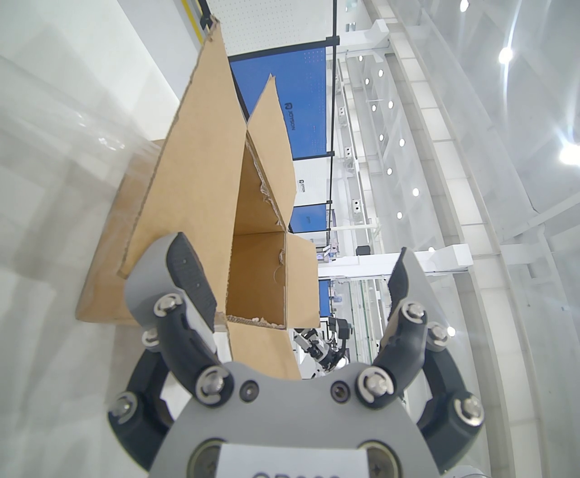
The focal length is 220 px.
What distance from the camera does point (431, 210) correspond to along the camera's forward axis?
6.615 meters

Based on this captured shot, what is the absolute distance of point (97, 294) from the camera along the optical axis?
0.689 feet

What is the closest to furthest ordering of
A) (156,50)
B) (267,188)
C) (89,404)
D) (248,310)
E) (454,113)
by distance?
(89,404)
(267,188)
(248,310)
(156,50)
(454,113)

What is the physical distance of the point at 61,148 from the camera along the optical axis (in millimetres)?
199

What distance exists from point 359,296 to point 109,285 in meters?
8.831

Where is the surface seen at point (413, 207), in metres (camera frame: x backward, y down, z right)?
(-7.128, -1.058, 3.885)

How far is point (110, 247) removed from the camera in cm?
23.1

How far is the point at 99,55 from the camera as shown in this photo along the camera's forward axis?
0.771 feet

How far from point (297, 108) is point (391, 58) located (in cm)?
868.3

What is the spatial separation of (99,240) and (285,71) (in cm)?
255.9

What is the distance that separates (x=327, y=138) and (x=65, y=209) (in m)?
3.201

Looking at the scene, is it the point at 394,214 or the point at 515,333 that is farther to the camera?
the point at 394,214

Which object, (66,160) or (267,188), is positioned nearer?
(66,160)

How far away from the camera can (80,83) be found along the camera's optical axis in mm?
216

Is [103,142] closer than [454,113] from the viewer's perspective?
Yes

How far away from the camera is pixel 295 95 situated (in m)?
2.384

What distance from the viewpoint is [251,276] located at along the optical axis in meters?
0.535

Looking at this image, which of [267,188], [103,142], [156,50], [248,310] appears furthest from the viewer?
[156,50]

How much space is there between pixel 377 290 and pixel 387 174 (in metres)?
4.359

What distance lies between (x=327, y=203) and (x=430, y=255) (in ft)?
13.383

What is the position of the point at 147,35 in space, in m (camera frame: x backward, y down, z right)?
(-1.122, -1.154, -0.845)

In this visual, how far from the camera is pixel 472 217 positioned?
18.484 feet

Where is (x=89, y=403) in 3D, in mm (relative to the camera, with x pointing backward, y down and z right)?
(-203, 169, -213)
